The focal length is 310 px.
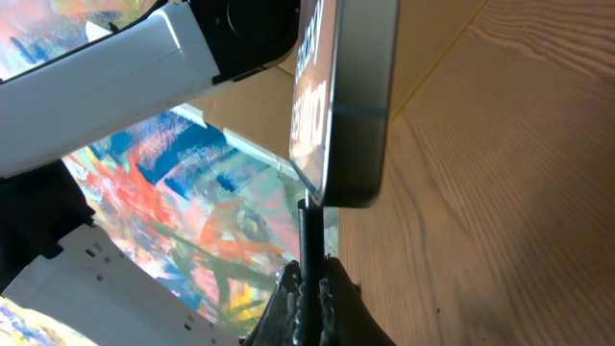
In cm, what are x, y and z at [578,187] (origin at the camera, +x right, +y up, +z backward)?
(22.5, -1.3, -25.3)

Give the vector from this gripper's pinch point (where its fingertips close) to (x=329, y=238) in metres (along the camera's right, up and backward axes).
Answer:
(0.076, -0.172, -0.865)

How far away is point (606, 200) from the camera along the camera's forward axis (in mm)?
229

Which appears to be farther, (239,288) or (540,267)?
(239,288)

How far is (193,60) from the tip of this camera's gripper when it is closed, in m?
0.161

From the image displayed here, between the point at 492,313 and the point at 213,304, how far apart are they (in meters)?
1.128

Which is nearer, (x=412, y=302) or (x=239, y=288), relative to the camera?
(x=412, y=302)

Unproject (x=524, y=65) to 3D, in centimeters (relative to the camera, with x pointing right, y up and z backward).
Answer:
(27.8, 13.4, -39.0)

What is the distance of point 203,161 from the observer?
2.890 ft

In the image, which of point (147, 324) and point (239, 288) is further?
point (239, 288)

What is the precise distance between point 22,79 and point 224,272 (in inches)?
39.21

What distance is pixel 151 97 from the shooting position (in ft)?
0.664

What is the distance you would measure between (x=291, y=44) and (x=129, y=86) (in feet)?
0.353

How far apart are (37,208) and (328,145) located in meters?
0.290

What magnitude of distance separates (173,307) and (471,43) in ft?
1.995

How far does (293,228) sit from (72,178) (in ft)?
2.353

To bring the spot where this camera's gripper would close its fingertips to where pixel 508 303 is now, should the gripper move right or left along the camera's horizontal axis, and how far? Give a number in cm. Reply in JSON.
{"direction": "right", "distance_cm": 17.1}

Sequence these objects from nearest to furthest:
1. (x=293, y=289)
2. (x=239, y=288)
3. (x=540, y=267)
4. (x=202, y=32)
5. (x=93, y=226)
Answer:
(x=293, y=289)
(x=202, y=32)
(x=540, y=267)
(x=93, y=226)
(x=239, y=288)

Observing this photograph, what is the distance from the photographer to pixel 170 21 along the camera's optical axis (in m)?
0.187

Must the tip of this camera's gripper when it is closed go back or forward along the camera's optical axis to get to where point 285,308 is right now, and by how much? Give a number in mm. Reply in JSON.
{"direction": "back", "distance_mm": 26}

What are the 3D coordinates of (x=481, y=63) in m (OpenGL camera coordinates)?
(0.277, 0.168, -0.484)

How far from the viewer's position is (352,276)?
0.533 meters

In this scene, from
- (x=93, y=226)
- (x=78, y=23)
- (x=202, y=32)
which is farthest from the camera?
(x=78, y=23)

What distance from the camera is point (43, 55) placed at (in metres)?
0.778

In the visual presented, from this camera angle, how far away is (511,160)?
0.332 meters

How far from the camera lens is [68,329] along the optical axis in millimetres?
248

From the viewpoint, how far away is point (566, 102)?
304 mm
